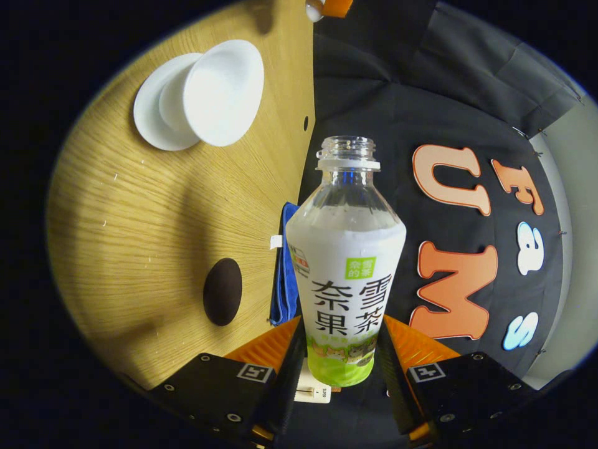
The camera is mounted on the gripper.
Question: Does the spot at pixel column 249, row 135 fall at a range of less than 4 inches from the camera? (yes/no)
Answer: No

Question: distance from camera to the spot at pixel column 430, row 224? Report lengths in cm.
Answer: About 49.2 centimetres.

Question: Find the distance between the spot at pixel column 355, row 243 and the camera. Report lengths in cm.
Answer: Its depth is about 7.2 centimetres.

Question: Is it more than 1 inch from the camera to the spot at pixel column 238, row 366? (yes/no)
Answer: Yes

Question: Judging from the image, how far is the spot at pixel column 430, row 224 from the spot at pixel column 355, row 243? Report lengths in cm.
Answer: About 55.0 centimetres.

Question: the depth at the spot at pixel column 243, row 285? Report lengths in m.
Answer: Roughly 0.276 metres from the viewpoint.

